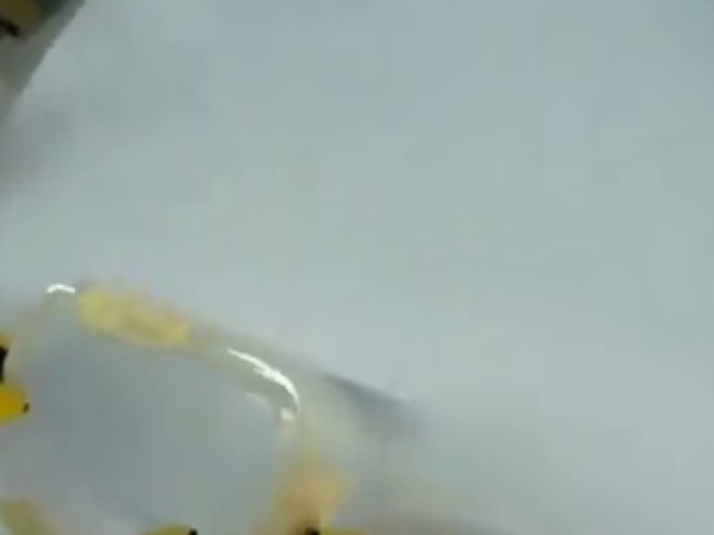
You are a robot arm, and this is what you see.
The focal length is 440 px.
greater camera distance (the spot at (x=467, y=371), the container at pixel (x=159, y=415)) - the container at pixel (x=159, y=415)
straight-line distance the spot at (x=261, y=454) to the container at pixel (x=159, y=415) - 7.1 cm
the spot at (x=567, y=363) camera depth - 17.0 cm
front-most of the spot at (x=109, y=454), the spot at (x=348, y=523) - the spot at (x=348, y=523)
